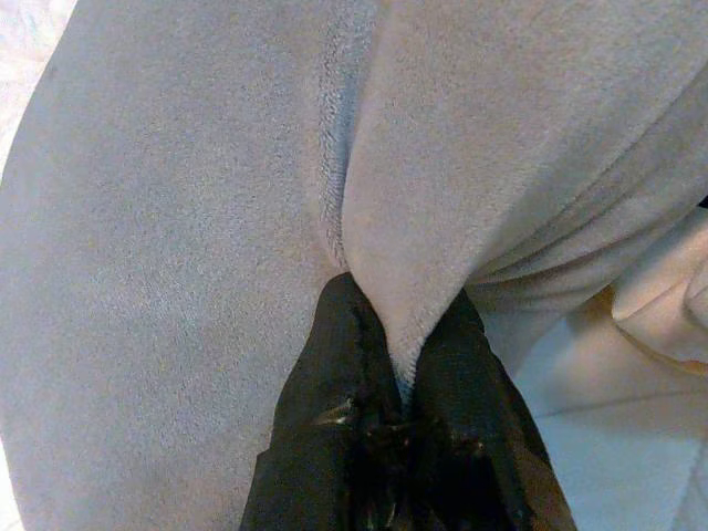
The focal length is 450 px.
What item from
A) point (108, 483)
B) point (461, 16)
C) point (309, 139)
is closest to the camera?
point (461, 16)

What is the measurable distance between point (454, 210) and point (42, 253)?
135 millimetres

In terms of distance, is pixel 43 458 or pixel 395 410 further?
pixel 43 458

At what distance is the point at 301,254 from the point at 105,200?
6.6cm

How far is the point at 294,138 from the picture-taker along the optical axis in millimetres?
100

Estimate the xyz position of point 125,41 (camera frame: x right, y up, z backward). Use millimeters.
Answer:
(-63, 62, -124)

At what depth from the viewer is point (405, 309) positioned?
0.067 meters

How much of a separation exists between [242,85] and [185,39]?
0.074 feet

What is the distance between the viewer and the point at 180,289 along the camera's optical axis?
11.3 cm

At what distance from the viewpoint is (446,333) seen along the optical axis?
2.57 inches

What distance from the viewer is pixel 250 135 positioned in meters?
0.106

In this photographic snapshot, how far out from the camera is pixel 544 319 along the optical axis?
0.113m

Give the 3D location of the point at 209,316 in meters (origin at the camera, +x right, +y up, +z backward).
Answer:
(-0.035, -0.013, -0.109)

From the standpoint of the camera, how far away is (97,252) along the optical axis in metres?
0.127

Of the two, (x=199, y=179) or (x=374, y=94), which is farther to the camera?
(x=199, y=179)

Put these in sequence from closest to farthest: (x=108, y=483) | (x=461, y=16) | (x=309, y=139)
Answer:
1. (x=461, y=16)
2. (x=309, y=139)
3. (x=108, y=483)

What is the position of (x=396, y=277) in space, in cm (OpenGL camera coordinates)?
(0.7, -0.2, -6.9)

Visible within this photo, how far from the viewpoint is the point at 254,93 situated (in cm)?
10.4

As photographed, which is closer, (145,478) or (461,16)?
(461,16)

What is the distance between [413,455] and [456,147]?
4.3cm

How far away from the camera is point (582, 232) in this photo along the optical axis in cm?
7.8

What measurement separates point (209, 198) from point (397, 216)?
0.194 feet

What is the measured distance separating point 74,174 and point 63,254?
0.081 feet
